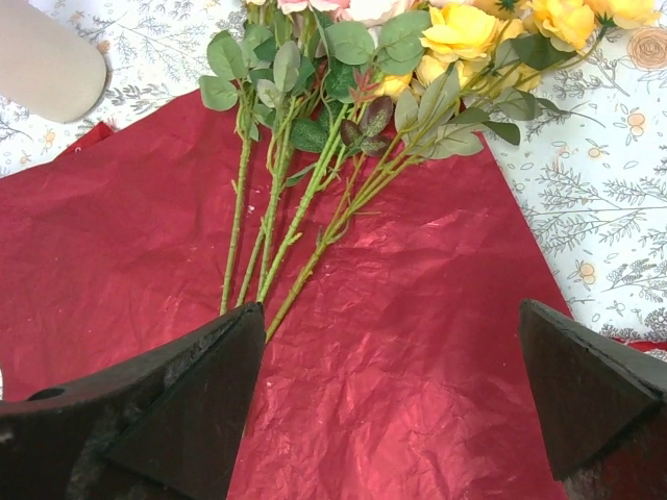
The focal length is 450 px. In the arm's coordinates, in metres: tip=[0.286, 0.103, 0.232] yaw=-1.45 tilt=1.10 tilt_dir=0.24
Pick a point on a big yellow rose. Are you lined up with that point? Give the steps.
Big yellow rose: at (461, 35)
Spot straight below the gripper: (460, 335)
Error right in the image ≈ 0.015 m
Error up in the image ≈ 0.225 m
Image right, in the arm's axes = (cos(yaw), sin(yaw)) = (cos(-1.45), sin(-1.45)) = (0.121, -0.993)
Image up, in the arm's axes = (-sin(yaw), cos(yaw)) = (0.993, 0.121)
Move = error right * image right + error up * image up = 0.015 * (0.121, -0.993) + 0.225 * (0.993, 0.121) = (0.225, 0.012) m
Goal = tip + move = (0.286, 0.103) + (0.225, 0.012) = (0.511, 0.115) m
Distance to move = sqrt(0.225^2 + 0.012^2) = 0.225 m
Lined up (within 0.02 m)? 0.225 >= 0.02, so no
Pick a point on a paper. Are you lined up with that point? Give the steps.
Paper: at (393, 411)
Spot straight below the gripper: (460, 335)
Error right in the image ≈ -0.057 m
Error up in the image ≈ -0.060 m
Image right, in the arm's axes = (cos(yaw), sin(yaw)) = (cos(-1.45), sin(-1.45)) = (0.121, -0.993)
Image up, in the arm's axes = (-sin(yaw), cos(yaw)) = (0.993, 0.121)
Move = error right * image right + error up * image up = -0.057 * (0.121, -0.993) + (-0.060) * (0.993, 0.121) = (-0.066, 0.049) m
Goal = tip + move = (0.286, 0.103) + (-0.066, 0.049) = (0.220, 0.152) m
Distance to move = sqrt((-0.066)^2 + 0.049^2) = 0.082 m
Lined up (within 0.02 m)? 0.082 >= 0.02, so no
